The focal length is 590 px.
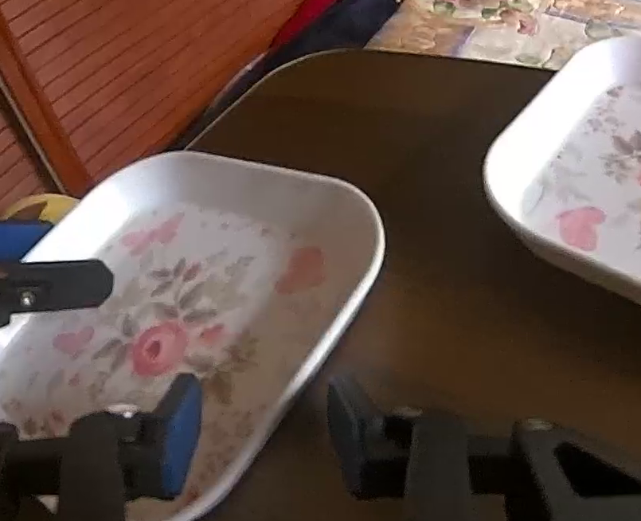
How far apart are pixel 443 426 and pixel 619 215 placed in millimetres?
134

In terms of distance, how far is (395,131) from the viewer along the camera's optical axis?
0.25m

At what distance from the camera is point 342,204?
0.630 ft

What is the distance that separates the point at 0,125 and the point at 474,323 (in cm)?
66.0

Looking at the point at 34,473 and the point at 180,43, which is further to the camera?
the point at 180,43

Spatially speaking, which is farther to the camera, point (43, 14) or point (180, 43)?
point (180, 43)

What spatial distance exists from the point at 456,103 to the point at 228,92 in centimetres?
67.0

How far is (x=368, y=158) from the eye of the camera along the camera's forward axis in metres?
0.24

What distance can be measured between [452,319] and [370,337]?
0.084 feet

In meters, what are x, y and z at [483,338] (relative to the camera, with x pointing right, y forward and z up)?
(0.048, 0.167, -0.023)

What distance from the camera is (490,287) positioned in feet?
0.59

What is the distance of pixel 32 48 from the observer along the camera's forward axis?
0.62 m

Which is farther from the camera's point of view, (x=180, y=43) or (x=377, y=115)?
(x=180, y=43)

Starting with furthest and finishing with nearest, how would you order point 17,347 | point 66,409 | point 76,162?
1. point 76,162
2. point 17,347
3. point 66,409

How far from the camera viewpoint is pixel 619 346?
0.496 feet

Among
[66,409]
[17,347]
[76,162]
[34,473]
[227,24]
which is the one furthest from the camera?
[227,24]

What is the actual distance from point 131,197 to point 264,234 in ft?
0.27

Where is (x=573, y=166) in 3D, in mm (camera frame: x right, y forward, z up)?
(96, 206, 35)

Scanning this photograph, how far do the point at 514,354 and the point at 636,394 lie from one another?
3.8cm

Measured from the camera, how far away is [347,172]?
24.0 centimetres

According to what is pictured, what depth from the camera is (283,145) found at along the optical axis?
0.877ft

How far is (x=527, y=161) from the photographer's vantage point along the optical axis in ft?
0.67

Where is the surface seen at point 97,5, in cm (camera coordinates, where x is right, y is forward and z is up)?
(-28.6, 67.6, 33.4)
